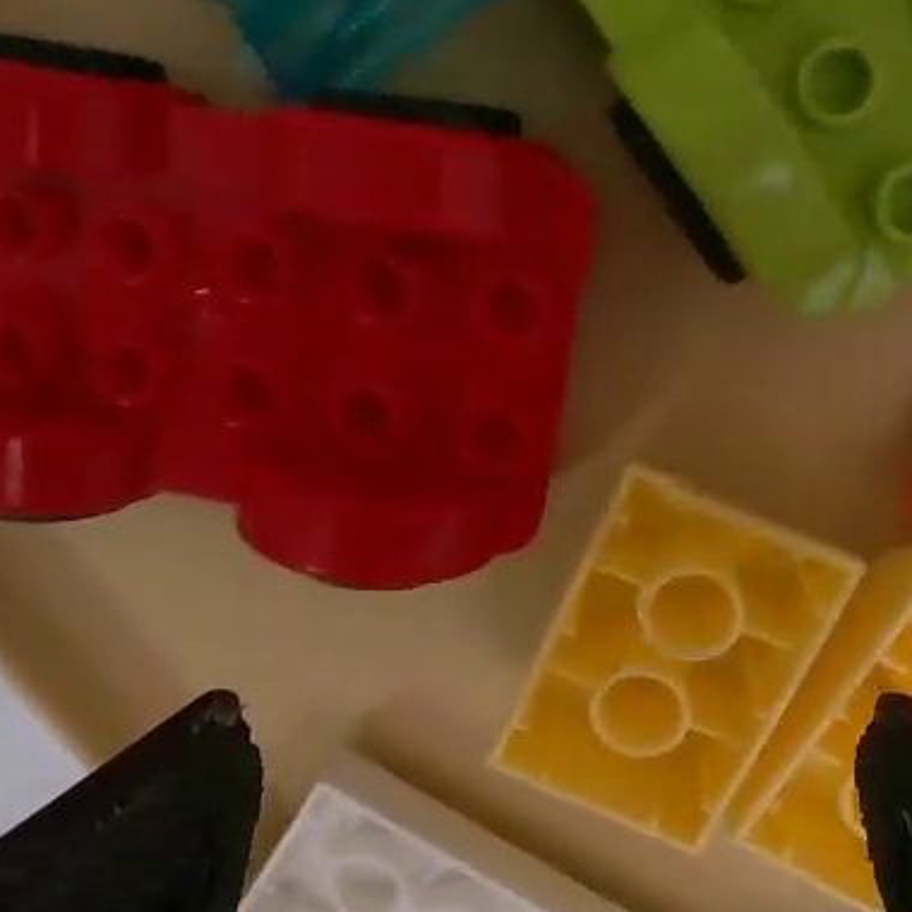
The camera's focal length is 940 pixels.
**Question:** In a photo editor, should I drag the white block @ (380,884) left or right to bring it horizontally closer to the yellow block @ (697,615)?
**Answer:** right

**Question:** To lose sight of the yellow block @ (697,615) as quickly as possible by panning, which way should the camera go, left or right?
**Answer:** left

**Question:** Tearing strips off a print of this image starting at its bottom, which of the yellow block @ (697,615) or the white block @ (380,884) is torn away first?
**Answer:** the white block

